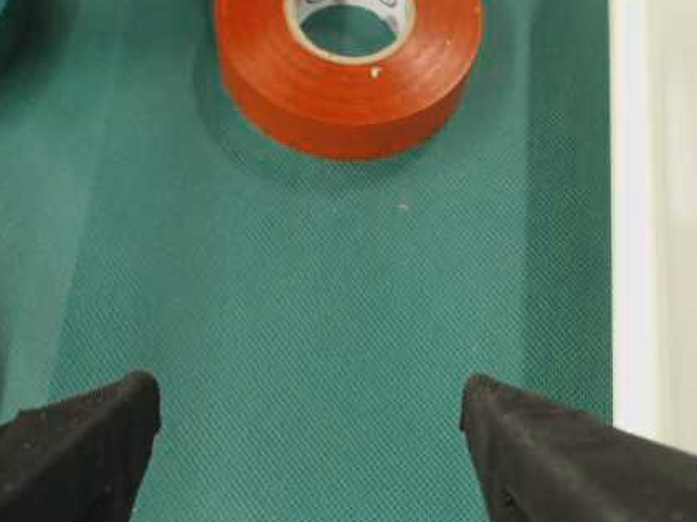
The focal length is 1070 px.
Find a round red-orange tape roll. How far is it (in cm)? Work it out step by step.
Location: (329, 104)
Opposite edges: (220, 56), (474, 56)
Size in the image = 474 − 220 = 254 px
True size ≈ 6.9 cm
Distance = focal length × true size ÷ size in the image = 1070 × 6.9 ÷ 254 = 29.1 cm
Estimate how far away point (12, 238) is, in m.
0.285
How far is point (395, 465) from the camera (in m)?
0.270
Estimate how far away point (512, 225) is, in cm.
29.6
